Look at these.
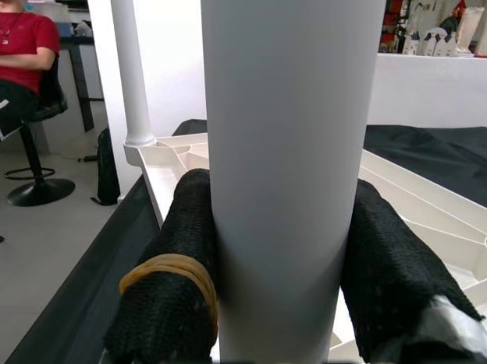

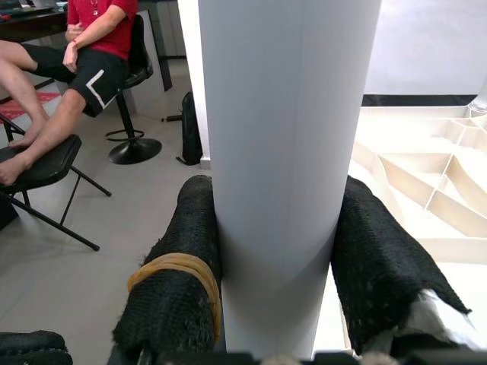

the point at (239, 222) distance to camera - 68 millimetres
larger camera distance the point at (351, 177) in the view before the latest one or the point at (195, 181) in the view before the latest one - the point at (195, 181) in the view before the latest one
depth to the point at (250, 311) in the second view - 84 millimetres
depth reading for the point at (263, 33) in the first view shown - 54 millimetres
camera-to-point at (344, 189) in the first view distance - 65 millimetres
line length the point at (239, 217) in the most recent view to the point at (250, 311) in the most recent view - 33 millimetres
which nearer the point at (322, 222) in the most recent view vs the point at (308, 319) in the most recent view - the point at (322, 222) in the most recent view
